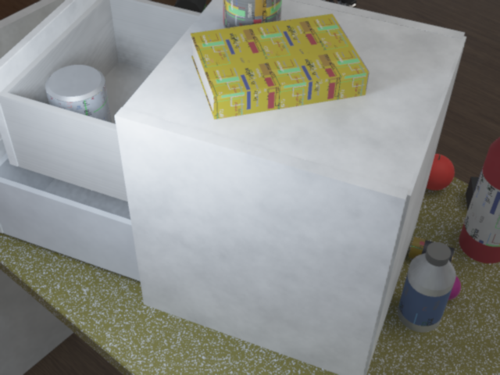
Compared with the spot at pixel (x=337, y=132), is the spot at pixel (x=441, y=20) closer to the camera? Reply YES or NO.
NO
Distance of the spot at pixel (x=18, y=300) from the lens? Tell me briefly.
The depth is 1674 millimetres.
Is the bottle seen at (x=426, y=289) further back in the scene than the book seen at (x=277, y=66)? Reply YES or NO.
YES
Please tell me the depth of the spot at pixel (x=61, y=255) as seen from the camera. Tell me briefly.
Somewhere near 1087 millimetres.
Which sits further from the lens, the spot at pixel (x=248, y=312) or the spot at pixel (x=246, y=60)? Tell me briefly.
That's the spot at pixel (x=248, y=312).
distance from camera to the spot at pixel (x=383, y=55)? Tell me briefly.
The depth is 865 millimetres.
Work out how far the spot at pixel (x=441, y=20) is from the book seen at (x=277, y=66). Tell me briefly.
2395 millimetres
